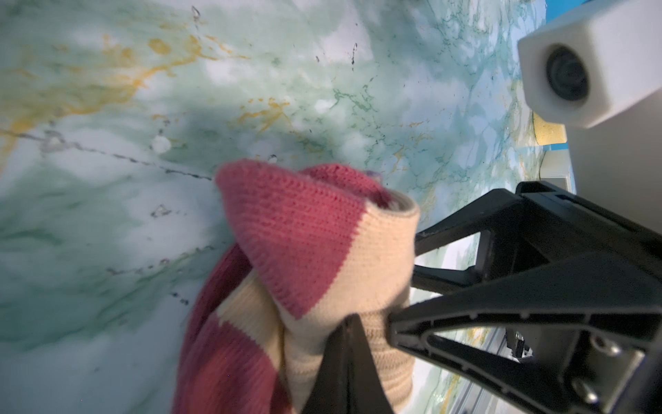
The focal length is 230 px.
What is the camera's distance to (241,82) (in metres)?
0.090

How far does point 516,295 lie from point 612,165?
0.215ft

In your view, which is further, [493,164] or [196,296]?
[493,164]

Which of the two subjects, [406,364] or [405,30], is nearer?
[406,364]

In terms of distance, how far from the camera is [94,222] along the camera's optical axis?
0.065 m

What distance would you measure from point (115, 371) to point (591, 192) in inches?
7.61

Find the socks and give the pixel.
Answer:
[308,243]

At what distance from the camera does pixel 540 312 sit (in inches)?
2.99

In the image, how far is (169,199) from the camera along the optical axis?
0.076 meters

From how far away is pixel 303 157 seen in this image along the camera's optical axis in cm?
10.8

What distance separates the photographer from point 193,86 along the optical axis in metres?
0.080

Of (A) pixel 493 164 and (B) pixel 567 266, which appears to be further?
(A) pixel 493 164

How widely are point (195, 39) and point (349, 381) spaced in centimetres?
11.5

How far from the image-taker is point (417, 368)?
6.78 inches

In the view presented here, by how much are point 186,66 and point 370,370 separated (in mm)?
108

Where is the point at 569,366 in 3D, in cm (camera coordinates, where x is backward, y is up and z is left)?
(-8.3, -5.9, -8.0)

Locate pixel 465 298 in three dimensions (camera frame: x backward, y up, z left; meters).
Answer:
(-0.084, -0.037, -0.044)

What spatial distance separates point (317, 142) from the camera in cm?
11.3
